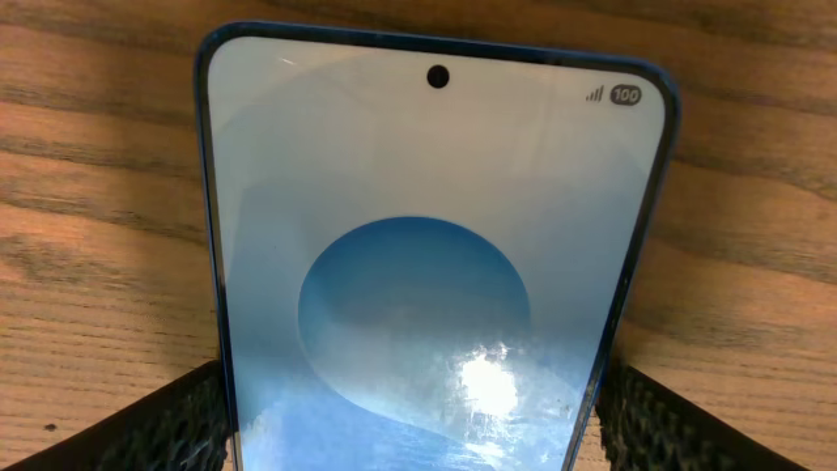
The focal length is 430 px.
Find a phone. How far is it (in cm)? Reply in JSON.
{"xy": [434, 168], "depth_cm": 7.2}
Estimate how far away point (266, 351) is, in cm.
8.7
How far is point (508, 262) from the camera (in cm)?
7.9
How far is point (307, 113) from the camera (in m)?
0.07
